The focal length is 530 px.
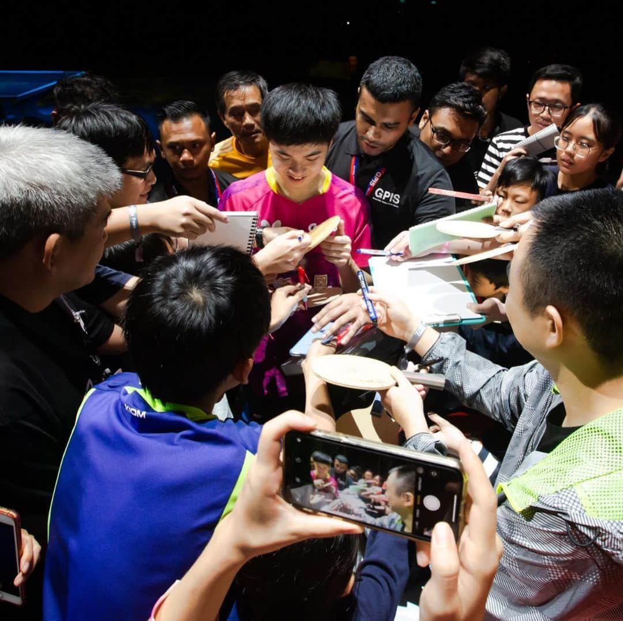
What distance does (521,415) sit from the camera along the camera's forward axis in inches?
53.1

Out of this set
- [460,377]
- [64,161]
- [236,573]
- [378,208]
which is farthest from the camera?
[378,208]

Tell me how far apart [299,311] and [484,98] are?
239cm

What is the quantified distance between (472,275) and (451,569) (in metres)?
1.64

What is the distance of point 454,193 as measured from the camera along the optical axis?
222 cm

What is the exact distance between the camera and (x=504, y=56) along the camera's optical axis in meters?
3.78

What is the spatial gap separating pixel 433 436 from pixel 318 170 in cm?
123

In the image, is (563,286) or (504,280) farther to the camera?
(504,280)

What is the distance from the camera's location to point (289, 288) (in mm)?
1904

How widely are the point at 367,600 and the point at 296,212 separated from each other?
152cm

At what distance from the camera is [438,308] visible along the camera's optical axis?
66.7 inches

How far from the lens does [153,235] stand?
217 centimetres

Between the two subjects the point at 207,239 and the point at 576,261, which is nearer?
the point at 576,261

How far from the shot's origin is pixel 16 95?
502 cm

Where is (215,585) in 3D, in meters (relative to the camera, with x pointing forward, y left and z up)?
(0.82, 0.15, -0.43)

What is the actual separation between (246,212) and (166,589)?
1.22 m

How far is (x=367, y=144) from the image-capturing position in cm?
245

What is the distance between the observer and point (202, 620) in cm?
84

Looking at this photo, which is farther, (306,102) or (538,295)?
(306,102)

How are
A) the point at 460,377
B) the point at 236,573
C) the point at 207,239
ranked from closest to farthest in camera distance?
1. the point at 236,573
2. the point at 460,377
3. the point at 207,239

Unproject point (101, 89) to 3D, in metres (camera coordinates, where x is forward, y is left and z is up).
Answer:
(3.04, 1.21, 1.28)

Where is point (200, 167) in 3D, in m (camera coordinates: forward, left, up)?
(2.85, 0.60, 0.77)

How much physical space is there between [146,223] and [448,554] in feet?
4.82
